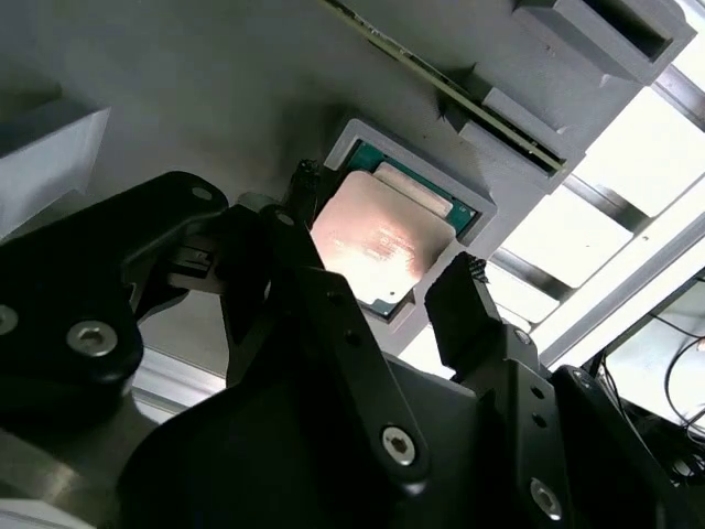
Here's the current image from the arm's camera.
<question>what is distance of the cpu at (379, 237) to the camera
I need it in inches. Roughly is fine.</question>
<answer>6</answer>
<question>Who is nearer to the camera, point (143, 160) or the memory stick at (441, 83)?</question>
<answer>memory stick at (441, 83)</answer>
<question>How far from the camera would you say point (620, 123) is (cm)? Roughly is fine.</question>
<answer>15</answer>
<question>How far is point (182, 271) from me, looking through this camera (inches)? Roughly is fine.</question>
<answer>4</answer>
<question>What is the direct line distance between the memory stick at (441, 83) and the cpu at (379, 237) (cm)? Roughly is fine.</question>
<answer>5</answer>
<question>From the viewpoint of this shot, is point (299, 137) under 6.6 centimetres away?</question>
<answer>Nope.</answer>
